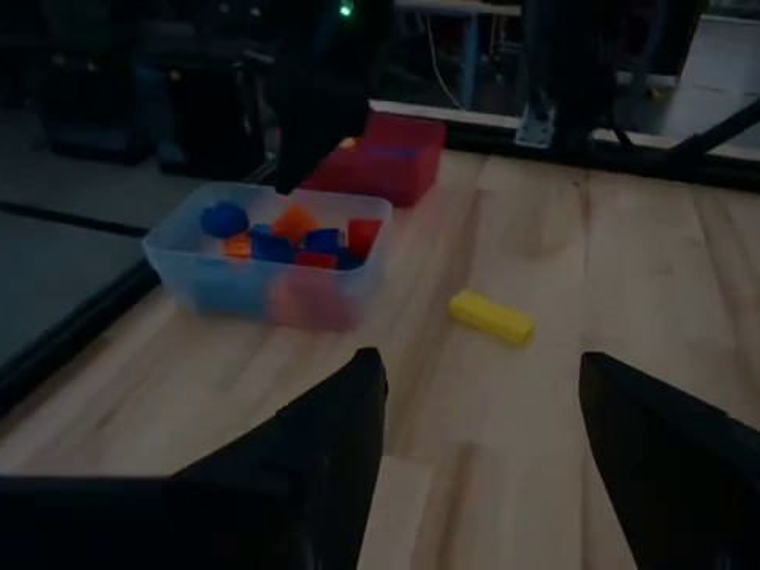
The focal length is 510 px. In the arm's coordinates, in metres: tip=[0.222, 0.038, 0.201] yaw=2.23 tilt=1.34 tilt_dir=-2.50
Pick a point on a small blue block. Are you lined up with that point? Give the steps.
Small blue block: at (224, 219)
Where the gripper would land if lowered vertically: below the picture
Error right in the picture ≈ -0.207 m
Error up in the picture ≈ 0.354 m
Picture right, in the arm's axes = (cos(yaw), sin(yaw)) = (cos(2.23), sin(2.23)) = (-0.612, 0.790)
Picture up, in the arm's axes = (-sin(yaw), cos(yaw)) = (-0.790, -0.612)
Move = error right × picture right + error up × picture up = -0.207 × (-0.612, 0.790) + 0.354 × (-0.790, -0.612) = (-0.153, -0.380) m
Target = tip + move = (0.222, 0.038) + (-0.153, -0.380) = (0.069, -0.342) m
Distance to move = √((-0.153)² + (-0.380)²) = 0.410 m
Lined up (within 0.02 m)? 0.410 ≥ 0.02, so no
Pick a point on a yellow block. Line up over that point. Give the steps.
Yellow block: at (477, 311)
Where the gripper would land if lowered vertically: below the picture
Error right in the picture ≈ 0.030 m
Error up in the picture ≈ 0.278 m
Picture right, in the arm's axes = (cos(yaw), sin(yaw)) = (cos(2.23), sin(2.23)) = (-0.612, 0.790)
Picture up, in the arm's axes = (-sin(yaw), cos(yaw)) = (-0.790, -0.612)
Move = error right × picture right + error up × picture up = 0.030 × (-0.612, 0.790) + 0.278 × (-0.790, -0.612) = (-0.238, -0.146) m
Target = tip + move = (0.222, 0.038) + (-0.238, -0.146) = (-0.016, -0.108) m
Distance to move = √((-0.238)² + (-0.146)²) = 0.279 m
Already lined up (within 0.02 m)? 0.279 ≥ 0.02, so no
